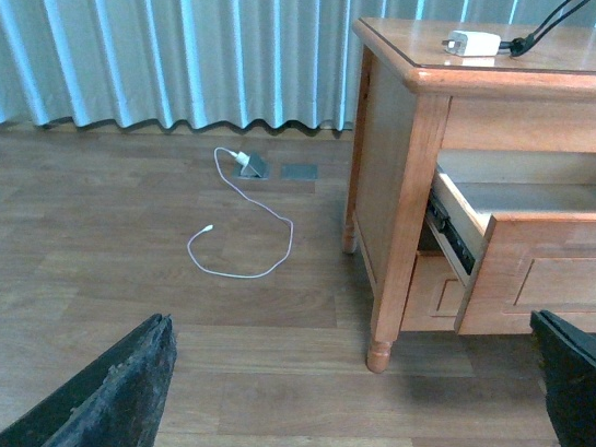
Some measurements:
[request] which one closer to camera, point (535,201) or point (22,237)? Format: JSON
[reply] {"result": "point (535,201)"}
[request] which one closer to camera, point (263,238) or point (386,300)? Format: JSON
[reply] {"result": "point (386,300)"}
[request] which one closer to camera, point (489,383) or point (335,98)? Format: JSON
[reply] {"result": "point (489,383)"}
